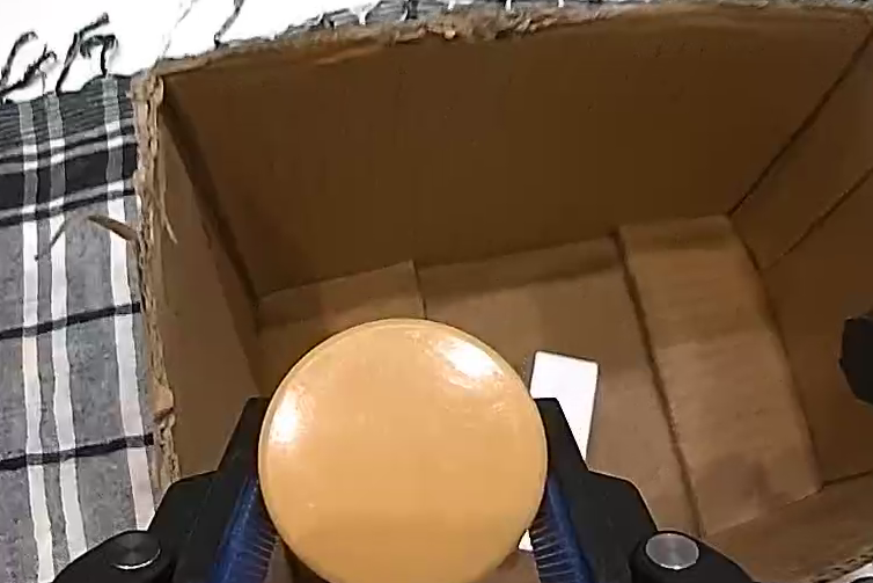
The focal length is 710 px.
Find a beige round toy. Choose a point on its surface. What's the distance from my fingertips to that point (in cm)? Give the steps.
Where the fingertips would meet: at (399, 424), depth ≈ 13.1 cm
Beige round toy: at (398, 436), depth ≈ 9.0 cm
Forward = object depth - fingertip depth = 9.0 - 13.1 = -4.1 cm
Right of the fingertips ≈ 0.0 cm
Down from the fingertips ≈ -0.9 cm
Distance = √(forward² + right² + down²) = √((-4.1)² + 0.0² + (-0.9)²) = 4.2 cm
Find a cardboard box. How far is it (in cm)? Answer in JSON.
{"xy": [669, 196], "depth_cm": 27.9}
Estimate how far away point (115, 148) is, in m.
0.329
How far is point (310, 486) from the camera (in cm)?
8.7
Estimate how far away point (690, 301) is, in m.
0.287
